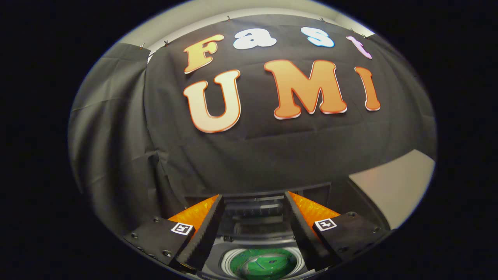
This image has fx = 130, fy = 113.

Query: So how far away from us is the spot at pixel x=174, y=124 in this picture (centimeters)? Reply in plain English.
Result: The spot at pixel x=174, y=124 sits 64.9 cm from the camera.
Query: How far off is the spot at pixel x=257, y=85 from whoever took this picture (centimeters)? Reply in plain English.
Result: Along the camera's viewing axis, the spot at pixel x=257, y=85 is 51.7 cm out.
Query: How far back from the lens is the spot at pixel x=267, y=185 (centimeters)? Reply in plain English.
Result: Measured from the camera, the spot at pixel x=267, y=185 is 63.2 cm away.
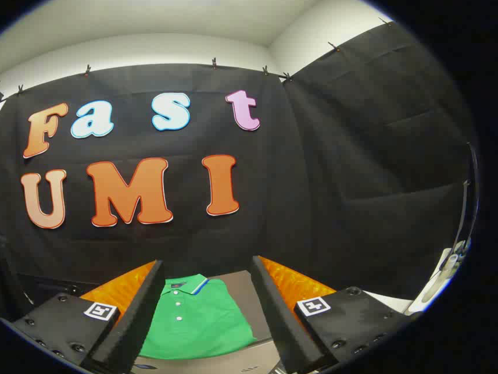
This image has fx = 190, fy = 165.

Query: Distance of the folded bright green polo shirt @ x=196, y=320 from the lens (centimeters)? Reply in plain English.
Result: Measured from the camera, the folded bright green polo shirt @ x=196, y=320 is 27.8 cm away.
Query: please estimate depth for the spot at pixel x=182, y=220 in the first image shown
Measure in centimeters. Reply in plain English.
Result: As far as I can tell, the spot at pixel x=182, y=220 in the first image shown is 7.7 cm from the camera.
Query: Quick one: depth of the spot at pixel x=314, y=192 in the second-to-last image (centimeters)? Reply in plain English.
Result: The spot at pixel x=314, y=192 in the second-to-last image has a depth from the camera of 24.2 cm.
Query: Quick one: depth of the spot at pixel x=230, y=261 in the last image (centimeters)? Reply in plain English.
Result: In camera coordinates, the spot at pixel x=230, y=261 in the last image has a depth of 104.8 cm.
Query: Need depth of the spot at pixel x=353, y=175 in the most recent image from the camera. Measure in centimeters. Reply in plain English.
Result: The distance from the camera to the spot at pixel x=353, y=175 in the most recent image comes out to 97.5 cm.
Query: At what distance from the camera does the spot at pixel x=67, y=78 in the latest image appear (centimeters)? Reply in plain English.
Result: Seen from the camera, the spot at pixel x=67, y=78 in the latest image lies at a depth of 55.2 cm.
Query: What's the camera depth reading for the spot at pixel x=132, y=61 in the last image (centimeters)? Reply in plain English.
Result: The spot at pixel x=132, y=61 in the last image is at a depth of 84.7 cm.
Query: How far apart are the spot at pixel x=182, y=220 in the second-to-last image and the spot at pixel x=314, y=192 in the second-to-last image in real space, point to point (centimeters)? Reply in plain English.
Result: The spot at pixel x=314, y=192 in the second-to-last image lies at a distance from the spot at pixel x=182, y=220 in the second-to-last image of about 26.3 cm.
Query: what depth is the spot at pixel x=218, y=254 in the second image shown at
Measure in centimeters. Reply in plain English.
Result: From the lens, the spot at pixel x=218, y=254 in the second image shown is about 101.5 cm away.
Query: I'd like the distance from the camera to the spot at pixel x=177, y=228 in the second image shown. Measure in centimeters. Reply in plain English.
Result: Measured from the camera, the spot at pixel x=177, y=228 in the second image shown is 91.7 cm away.
